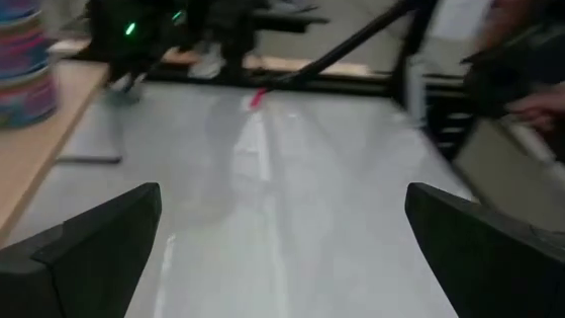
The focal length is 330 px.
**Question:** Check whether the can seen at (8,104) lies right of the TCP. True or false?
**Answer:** false

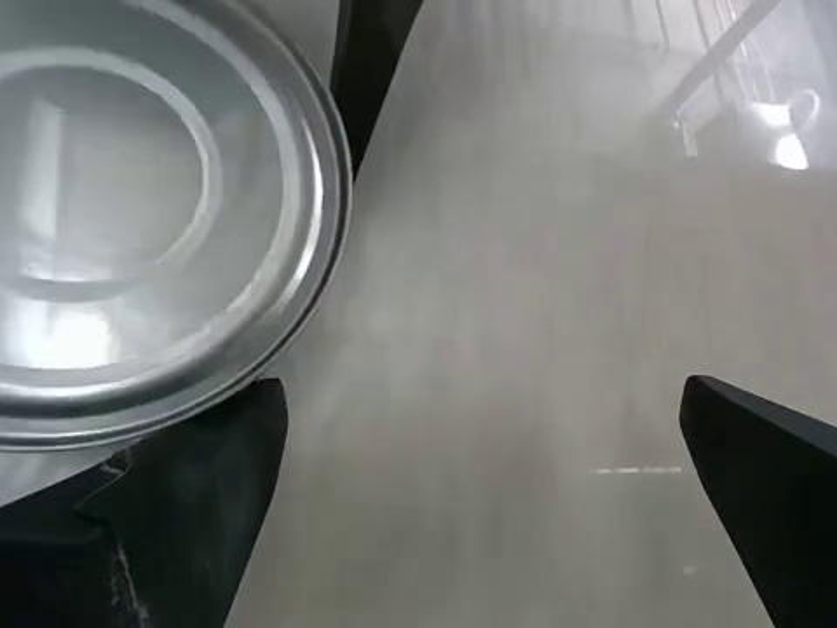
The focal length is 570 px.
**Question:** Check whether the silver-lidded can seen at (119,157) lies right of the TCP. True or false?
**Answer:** false

